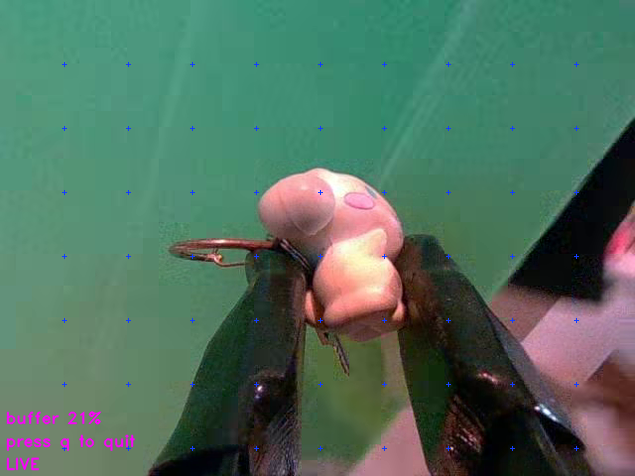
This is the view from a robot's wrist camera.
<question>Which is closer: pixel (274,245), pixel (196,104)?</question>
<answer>pixel (274,245)</answer>
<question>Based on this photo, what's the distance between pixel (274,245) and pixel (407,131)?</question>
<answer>about 2.1 inches</answer>
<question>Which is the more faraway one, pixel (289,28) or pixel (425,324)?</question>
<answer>pixel (289,28)</answer>
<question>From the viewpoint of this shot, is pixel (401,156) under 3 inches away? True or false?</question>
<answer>false</answer>
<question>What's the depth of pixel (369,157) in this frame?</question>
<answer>about 4.7 inches</answer>
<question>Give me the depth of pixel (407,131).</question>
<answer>about 4.6 inches</answer>
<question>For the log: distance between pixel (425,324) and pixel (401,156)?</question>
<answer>about 2.4 inches</answer>
